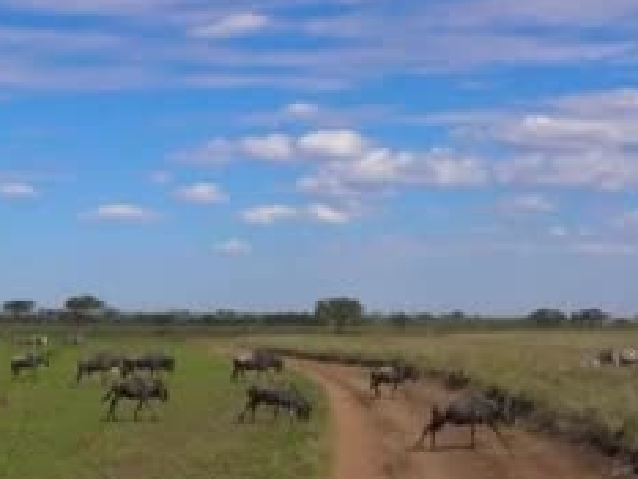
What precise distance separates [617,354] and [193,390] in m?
21.2

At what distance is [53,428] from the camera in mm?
37868

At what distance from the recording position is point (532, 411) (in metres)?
39.1

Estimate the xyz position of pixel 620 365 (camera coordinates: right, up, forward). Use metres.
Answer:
(13.11, -5.49, 61.59)

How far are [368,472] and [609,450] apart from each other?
5.31 meters

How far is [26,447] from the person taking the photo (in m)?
32.7

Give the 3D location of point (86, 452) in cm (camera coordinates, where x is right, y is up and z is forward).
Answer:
(-507, -466, 3121)

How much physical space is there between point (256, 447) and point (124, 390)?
35.8 feet

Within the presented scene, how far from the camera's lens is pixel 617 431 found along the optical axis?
3043 cm

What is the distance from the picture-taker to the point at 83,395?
52.2 m

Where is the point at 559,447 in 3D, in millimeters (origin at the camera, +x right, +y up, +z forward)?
(5486, -4741, 32242)

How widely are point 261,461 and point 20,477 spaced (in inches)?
192

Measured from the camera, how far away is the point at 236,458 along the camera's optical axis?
1170 inches

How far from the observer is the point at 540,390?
42618mm

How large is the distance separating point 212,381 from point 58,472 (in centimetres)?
3355

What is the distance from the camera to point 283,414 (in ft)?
137

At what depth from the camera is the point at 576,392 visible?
1598 inches
